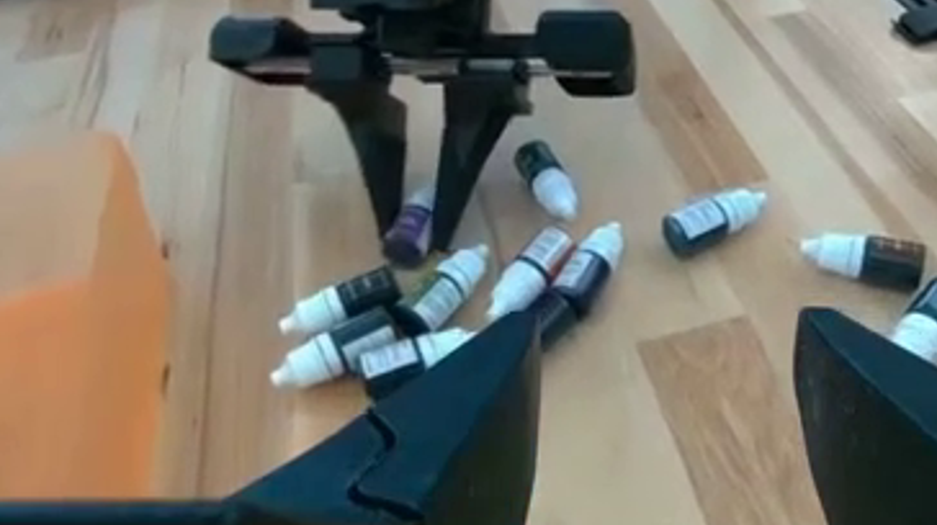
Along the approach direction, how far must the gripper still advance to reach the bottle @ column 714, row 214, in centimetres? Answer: Roughly 23.5 cm.
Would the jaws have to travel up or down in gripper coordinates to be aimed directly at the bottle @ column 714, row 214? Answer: Move down.
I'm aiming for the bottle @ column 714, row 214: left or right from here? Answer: The bottle @ column 714, row 214? right.
